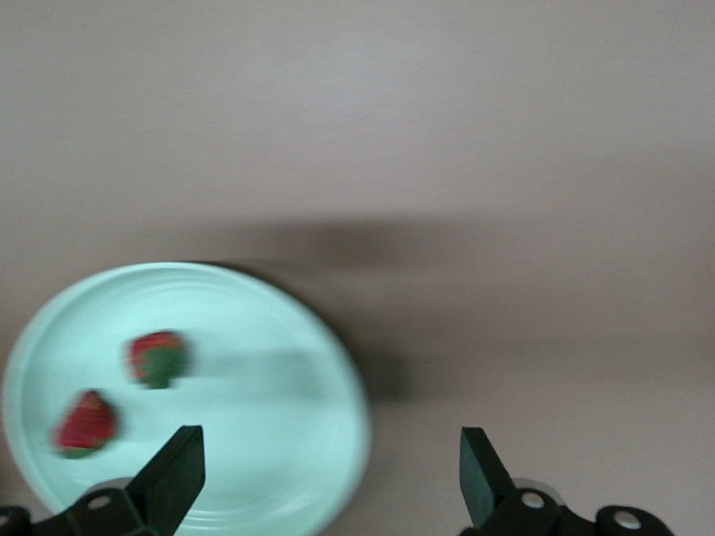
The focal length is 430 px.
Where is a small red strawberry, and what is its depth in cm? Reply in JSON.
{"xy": [87, 427], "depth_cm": 24.9}
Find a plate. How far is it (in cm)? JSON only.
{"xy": [272, 388], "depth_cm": 26.3}
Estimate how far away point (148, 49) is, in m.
0.219
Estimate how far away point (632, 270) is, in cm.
25.1
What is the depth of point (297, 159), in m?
0.234
